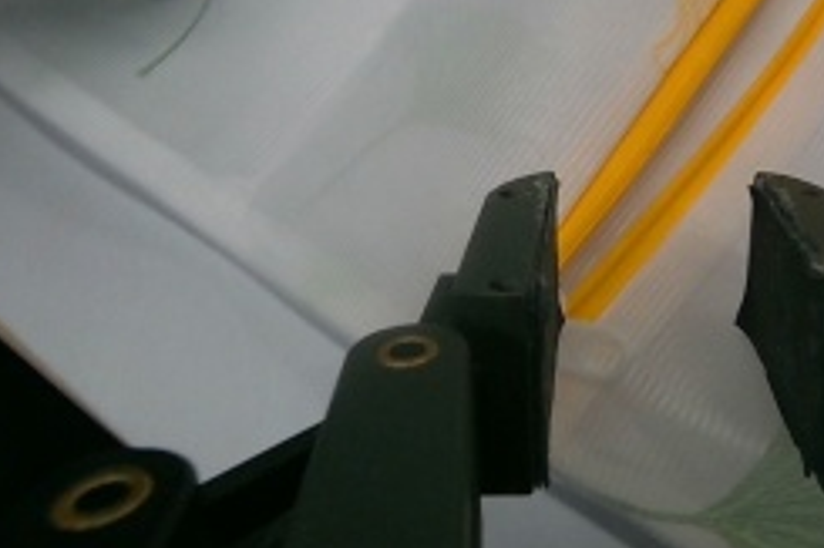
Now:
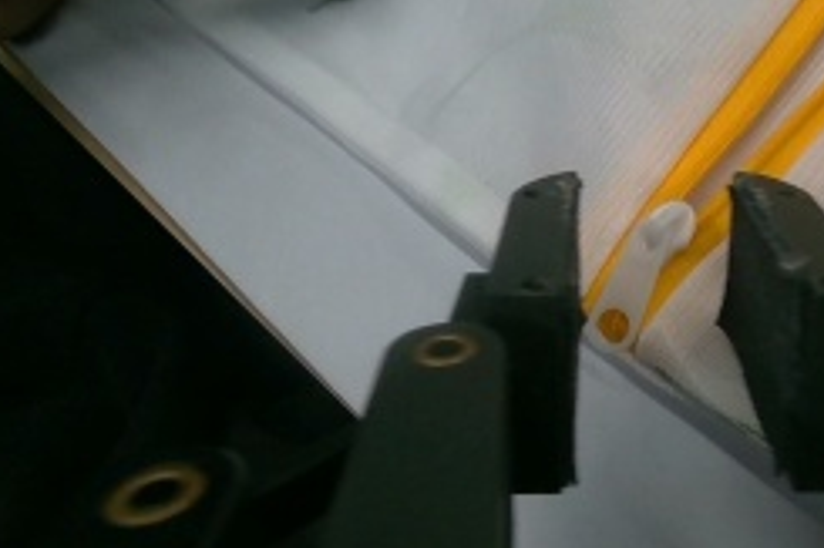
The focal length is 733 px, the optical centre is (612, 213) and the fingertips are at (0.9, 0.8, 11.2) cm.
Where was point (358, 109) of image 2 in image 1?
[209, 191]
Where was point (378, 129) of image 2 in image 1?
[236, 216]
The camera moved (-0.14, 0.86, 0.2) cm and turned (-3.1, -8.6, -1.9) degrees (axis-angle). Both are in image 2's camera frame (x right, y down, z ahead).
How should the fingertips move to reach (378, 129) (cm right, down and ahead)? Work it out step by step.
In image 1: (236, 216)
Lens distortion: small
Corrected for the turn = (236, 216) rotated by (3.1, 8.6, 1.9) degrees = (366, 167)
Shift in y = 167 - 129 = 38 px
Pixels from centre = 167 - 213 = -46 px
Depth = (focal length * move down - pixels from centre * move ahead) / shift = (733 * 0.86 - (-46) * 0.2) / 38 = (630.38 - (-9.2)) / 38 = 639.58 / 38 = 16.8 cm
Right of the camera = (x - centre x) * depth / focal length = (378 - 612) * 16.8 / 733 = -5.4 cm
Down from the camera = (y - centre y) * depth / focal length = (129 - 213) * 16.8 / 733 = -1.9 cm
Offset = (right, down, depth) - fingertips = (-5.4, -1.9, 16.8) - (0.9, 0.8, 11.2) = (-6.3, -2.7, 5.6) cm
Between the fingers? no
